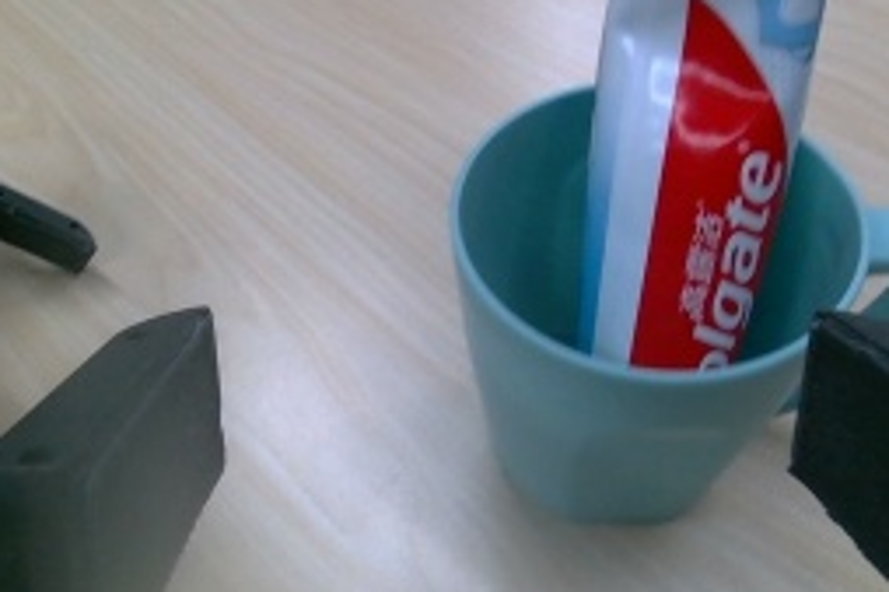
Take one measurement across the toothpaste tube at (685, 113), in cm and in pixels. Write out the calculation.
Actual span ≈ 4.3 cm
Endpoints: (601, 98), (797, 135)
Apparent span = √((797 - 601)² + (135 - 98)²) = 199 px
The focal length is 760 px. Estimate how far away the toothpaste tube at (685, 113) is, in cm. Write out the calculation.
Depth = focal length × actual span / apparent span = 760 × 4.3 / 199 = 16.4 cm
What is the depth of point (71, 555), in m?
0.07
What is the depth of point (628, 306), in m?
0.19
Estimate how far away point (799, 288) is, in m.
0.18
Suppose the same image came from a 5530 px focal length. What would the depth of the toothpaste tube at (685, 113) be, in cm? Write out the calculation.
Depth = focal length × actual span / apparent span = 5530 × 4.3 / 199 = 119.5 cm
